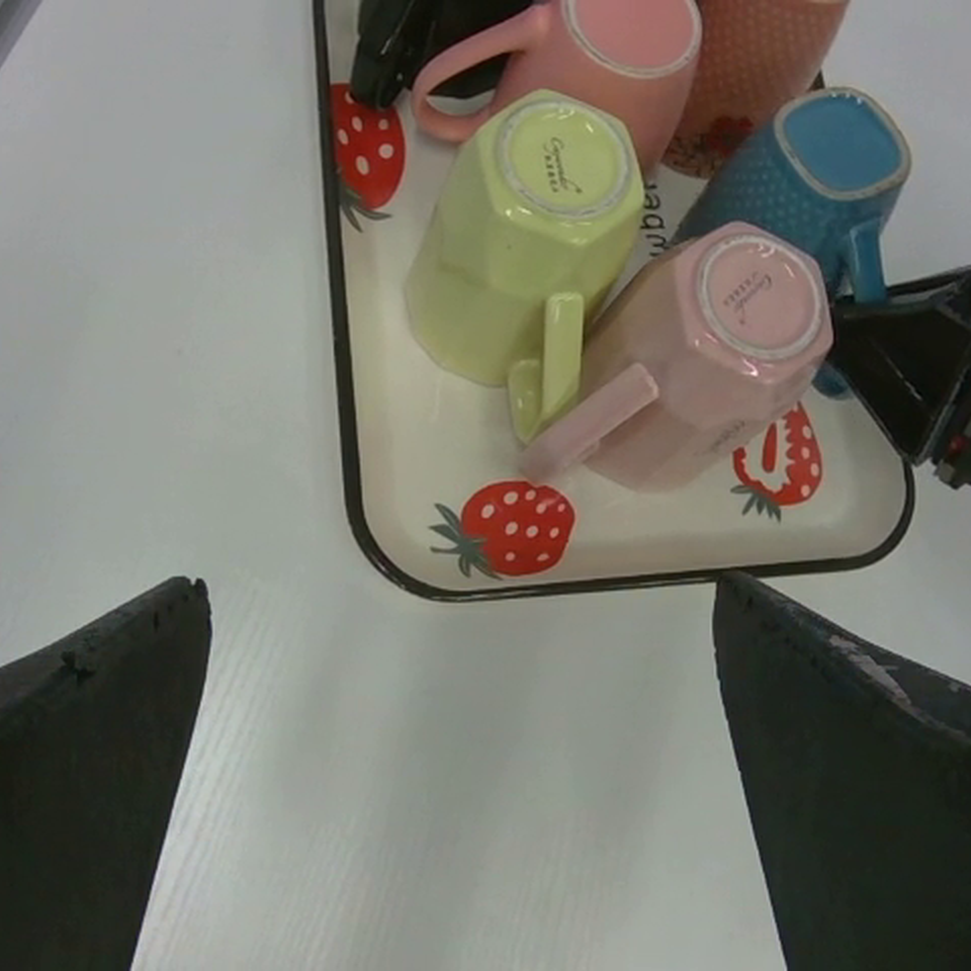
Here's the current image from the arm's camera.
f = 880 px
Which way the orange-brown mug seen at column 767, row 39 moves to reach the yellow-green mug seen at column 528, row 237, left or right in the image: left.
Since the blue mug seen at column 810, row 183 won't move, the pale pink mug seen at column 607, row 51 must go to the right in the image to meet it.
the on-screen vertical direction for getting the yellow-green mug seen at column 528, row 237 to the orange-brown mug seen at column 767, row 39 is up
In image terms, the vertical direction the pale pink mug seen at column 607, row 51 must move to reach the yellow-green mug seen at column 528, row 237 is down.
